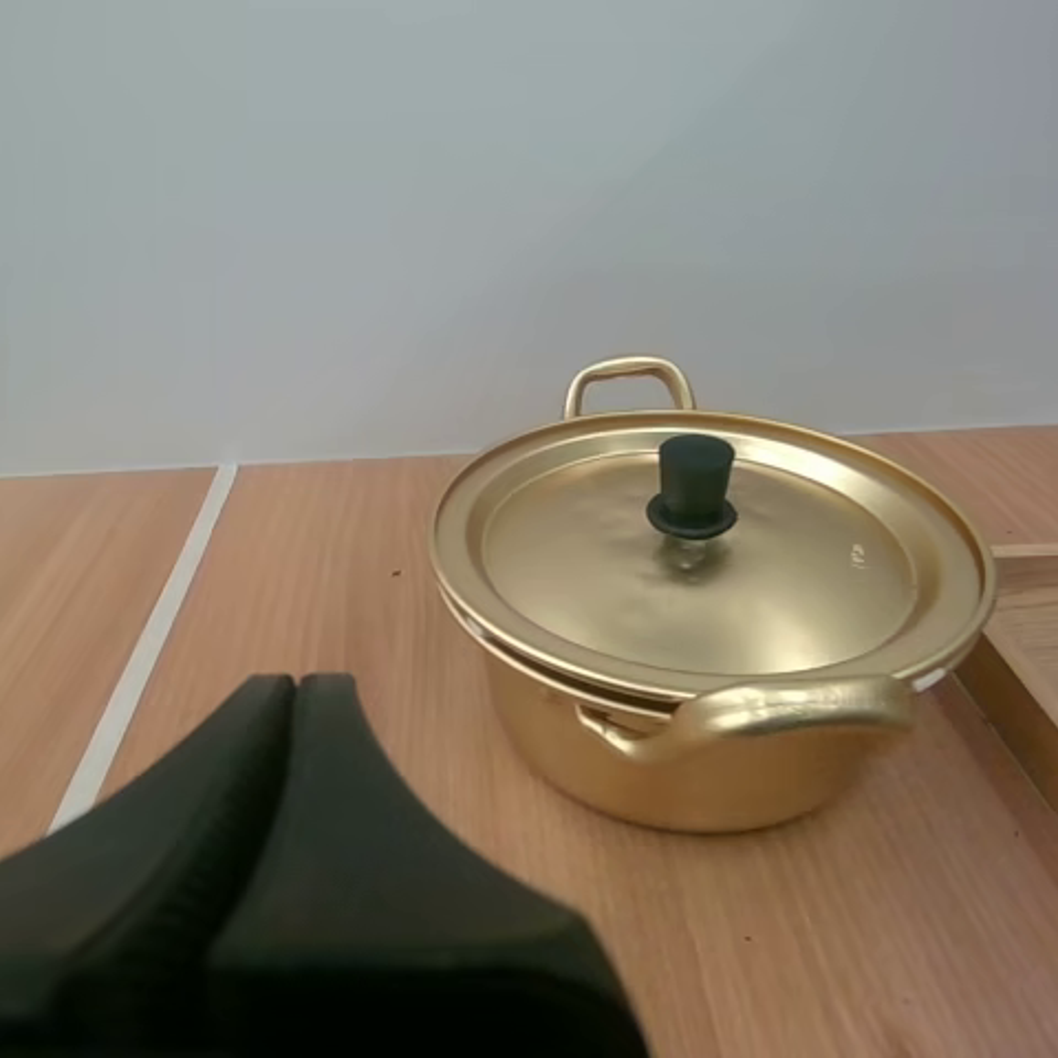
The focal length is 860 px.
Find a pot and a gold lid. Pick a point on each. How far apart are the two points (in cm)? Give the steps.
Pot: pixel (713, 605), depth ≈ 24.6 cm
Gold lid: pixel (851, 571), depth ≈ 25.5 cm
Difference across the image ≈ 4.6 cm
Depth difference = 25.5 - 24.6 = 0.9 cm
Total distance = √(difference across the image² + depth difference²) = √(4.6² + 0.9²) = 4.7 cm
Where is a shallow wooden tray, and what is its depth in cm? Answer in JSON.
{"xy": [1028, 673], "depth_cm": 27.9}
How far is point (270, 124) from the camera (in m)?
0.408
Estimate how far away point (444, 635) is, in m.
0.362
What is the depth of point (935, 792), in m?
0.271
